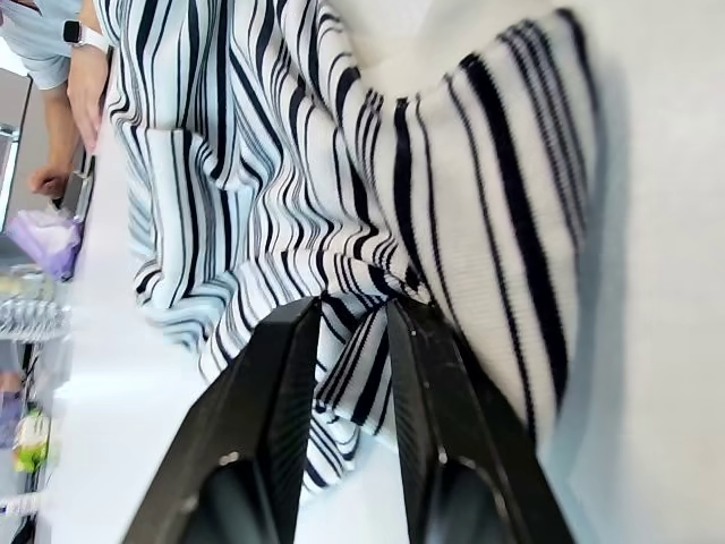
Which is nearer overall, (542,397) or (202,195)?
(542,397)

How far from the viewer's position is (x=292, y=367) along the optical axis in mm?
68

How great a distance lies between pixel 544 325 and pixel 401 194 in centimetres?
4.1

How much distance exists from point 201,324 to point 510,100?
0.174 m

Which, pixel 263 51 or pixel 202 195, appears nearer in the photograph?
pixel 263 51

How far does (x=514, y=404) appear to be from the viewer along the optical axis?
6.5 centimetres

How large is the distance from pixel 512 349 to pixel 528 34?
0.060 metres

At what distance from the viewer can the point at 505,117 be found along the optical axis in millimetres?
66

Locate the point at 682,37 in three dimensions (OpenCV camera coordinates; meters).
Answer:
(0.061, -0.049, 0.064)

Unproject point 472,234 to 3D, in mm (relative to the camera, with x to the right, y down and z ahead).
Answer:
(22, -12, 70)

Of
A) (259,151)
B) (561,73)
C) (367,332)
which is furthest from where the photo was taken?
(259,151)

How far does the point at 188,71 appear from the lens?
171 mm

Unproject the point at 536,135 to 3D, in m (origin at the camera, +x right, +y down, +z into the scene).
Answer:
(0.032, -0.029, 0.065)

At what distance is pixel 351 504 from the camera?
11.2 centimetres

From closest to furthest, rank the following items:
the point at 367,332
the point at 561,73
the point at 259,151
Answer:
the point at 561,73
the point at 367,332
the point at 259,151

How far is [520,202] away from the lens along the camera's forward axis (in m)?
0.066

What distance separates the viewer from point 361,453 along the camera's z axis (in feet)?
0.354

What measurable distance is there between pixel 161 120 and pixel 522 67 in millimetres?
183

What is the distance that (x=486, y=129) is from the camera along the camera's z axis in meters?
0.068

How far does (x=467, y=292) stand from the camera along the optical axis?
0.070 m

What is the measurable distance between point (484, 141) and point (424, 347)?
0.140ft

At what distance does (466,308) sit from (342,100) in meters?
0.066

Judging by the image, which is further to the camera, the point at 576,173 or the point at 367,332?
the point at 367,332
